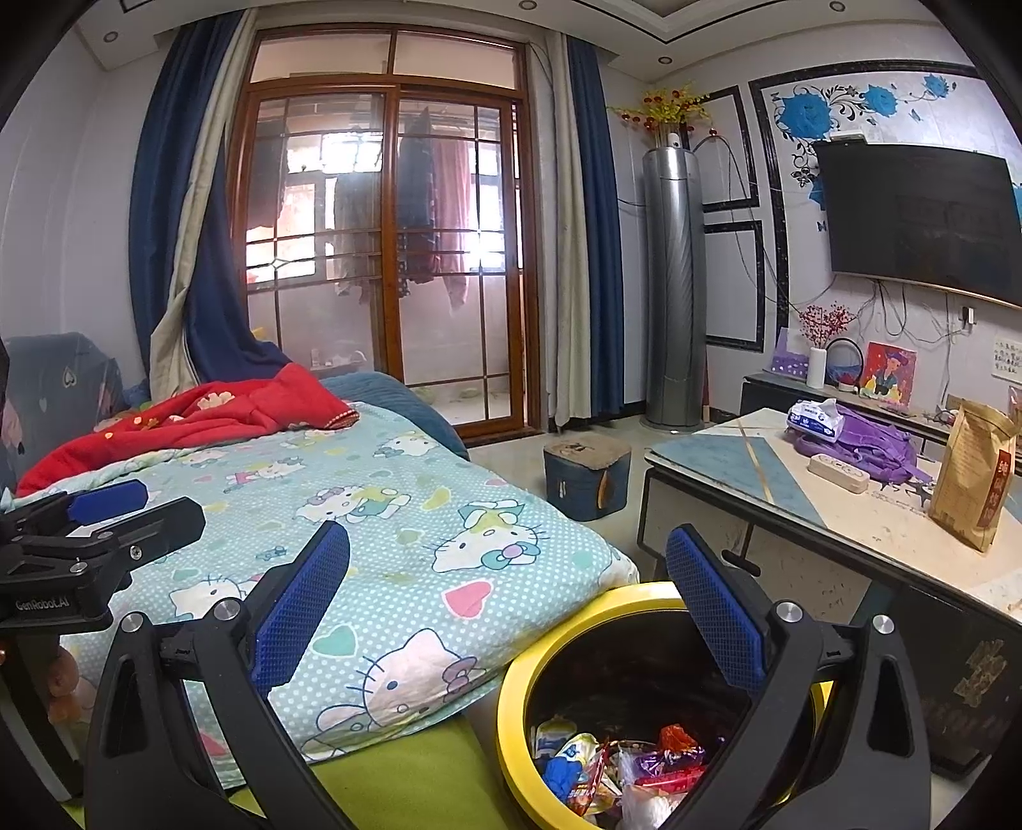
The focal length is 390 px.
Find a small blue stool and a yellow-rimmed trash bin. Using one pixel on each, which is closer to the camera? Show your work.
Small blue stool: pixel (587, 468), depth ≈ 131.5 cm
Yellow-rimmed trash bin: pixel (630, 666), depth ≈ 33.3 cm
Compare the depths: 33.3 < 131.5
Closer: yellow-rimmed trash bin
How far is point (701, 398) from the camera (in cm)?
230.1
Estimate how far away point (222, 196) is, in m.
1.17
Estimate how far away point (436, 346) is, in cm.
212.7
